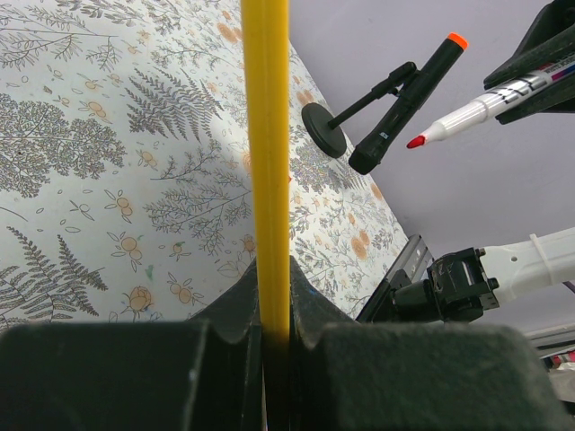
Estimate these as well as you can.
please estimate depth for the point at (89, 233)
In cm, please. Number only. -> 25.5
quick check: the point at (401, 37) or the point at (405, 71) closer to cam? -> point at (405, 71)
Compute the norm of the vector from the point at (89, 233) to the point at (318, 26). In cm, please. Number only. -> 71.7
